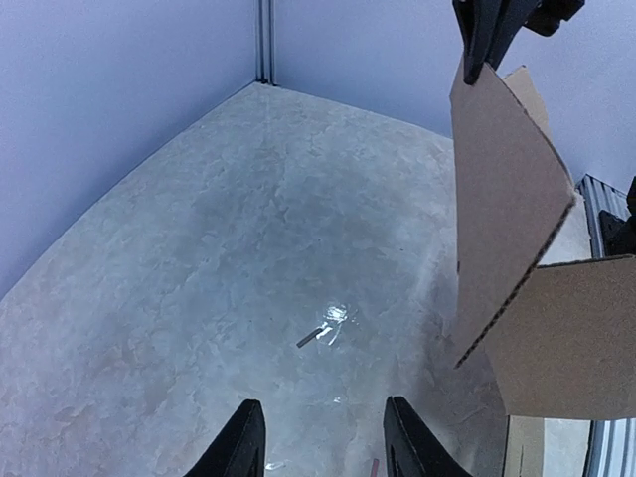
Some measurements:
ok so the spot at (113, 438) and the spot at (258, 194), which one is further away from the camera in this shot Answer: The spot at (258, 194).
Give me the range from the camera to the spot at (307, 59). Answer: Approx. 686 millimetres.
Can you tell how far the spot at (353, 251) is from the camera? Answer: Approx. 411 millimetres.
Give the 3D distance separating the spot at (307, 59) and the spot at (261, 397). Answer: Approx. 659 millimetres.
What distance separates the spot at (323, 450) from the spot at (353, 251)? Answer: Approx. 225 millimetres.
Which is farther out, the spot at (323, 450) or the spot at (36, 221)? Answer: The spot at (36, 221).
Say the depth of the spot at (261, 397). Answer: Approx. 295 millimetres.
